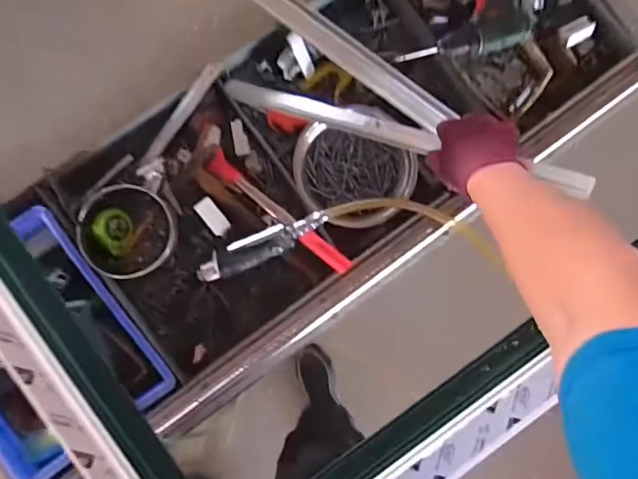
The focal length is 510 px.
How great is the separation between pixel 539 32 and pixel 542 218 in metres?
0.699

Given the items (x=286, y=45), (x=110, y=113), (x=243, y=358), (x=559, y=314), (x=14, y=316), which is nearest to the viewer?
(x=559, y=314)

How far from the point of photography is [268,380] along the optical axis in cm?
137.3

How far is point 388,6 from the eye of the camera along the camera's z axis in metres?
0.918

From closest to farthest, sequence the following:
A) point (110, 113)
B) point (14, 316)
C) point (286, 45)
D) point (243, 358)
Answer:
point (14, 316), point (243, 358), point (286, 45), point (110, 113)

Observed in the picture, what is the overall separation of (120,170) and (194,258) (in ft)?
0.637

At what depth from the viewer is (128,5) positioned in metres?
1.408

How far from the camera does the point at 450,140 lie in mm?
646

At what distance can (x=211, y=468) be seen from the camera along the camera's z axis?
54.44 inches

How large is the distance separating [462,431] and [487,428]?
0.082 ft

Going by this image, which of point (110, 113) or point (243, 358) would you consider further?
point (110, 113)

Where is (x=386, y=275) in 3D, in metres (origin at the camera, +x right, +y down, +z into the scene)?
(0.092, 0.050, 0.698)

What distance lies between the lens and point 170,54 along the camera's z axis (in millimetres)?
1542

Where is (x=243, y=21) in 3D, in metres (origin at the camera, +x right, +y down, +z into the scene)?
(-0.235, -0.674, 1.574)

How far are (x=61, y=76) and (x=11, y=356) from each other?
1125 millimetres

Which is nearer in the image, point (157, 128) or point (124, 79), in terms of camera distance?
point (157, 128)

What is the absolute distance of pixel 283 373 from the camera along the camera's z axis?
137.0 centimetres

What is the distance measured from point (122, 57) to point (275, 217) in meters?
0.930

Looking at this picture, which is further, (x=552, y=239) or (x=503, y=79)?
(x=503, y=79)

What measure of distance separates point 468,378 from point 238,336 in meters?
0.436

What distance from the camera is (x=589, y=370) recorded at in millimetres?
297

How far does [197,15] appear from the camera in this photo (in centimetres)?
151.5

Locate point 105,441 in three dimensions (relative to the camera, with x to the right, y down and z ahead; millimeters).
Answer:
(-204, 192, 485)
